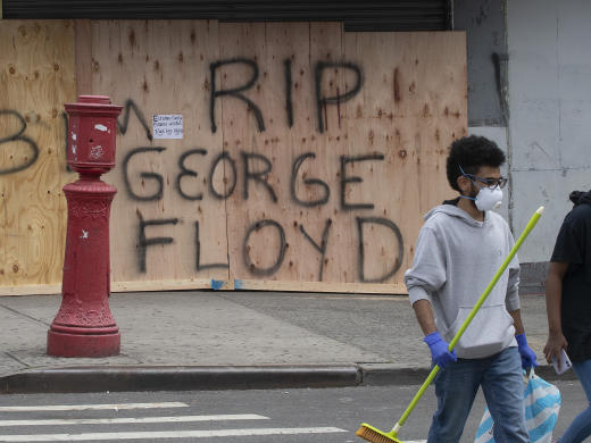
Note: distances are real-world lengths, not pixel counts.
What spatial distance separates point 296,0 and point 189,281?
325cm

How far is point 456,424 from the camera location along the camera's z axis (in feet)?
21.1

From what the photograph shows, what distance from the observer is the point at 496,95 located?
1522cm

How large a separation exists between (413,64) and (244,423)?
667cm

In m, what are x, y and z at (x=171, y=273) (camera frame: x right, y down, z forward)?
(-1.32, 0.55, 14.47)

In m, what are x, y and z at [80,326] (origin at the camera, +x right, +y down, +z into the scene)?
(-1.72, 0.84, 10.86)

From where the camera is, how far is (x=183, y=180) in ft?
47.3

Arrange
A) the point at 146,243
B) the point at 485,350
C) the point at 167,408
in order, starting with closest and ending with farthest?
1. the point at 485,350
2. the point at 167,408
3. the point at 146,243

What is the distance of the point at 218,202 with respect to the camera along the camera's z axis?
1452 cm

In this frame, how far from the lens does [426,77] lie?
14874mm

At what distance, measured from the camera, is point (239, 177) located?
14559 mm

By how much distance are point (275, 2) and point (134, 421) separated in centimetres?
680

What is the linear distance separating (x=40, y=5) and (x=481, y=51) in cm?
485

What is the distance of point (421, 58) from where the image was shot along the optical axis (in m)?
14.9

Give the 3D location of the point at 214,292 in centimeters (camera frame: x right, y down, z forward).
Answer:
(-86, 76, 1455)

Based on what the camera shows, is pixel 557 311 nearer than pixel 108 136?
Yes

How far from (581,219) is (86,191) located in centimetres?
493

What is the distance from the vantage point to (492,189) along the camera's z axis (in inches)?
251

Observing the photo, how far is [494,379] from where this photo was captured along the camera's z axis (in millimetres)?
6408

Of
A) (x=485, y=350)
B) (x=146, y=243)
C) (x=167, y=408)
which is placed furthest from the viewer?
(x=146, y=243)

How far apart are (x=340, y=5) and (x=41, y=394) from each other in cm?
641

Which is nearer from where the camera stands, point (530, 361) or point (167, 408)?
point (530, 361)

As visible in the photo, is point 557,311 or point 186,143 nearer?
point 557,311
